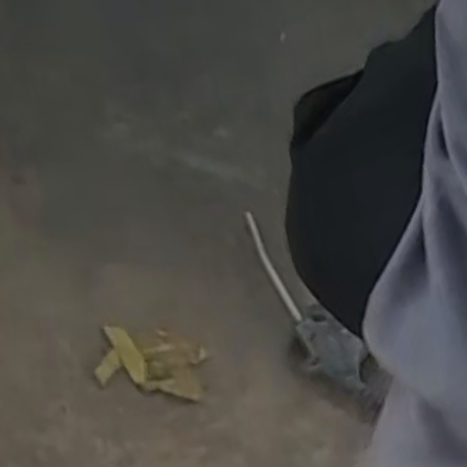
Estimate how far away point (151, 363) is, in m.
0.666
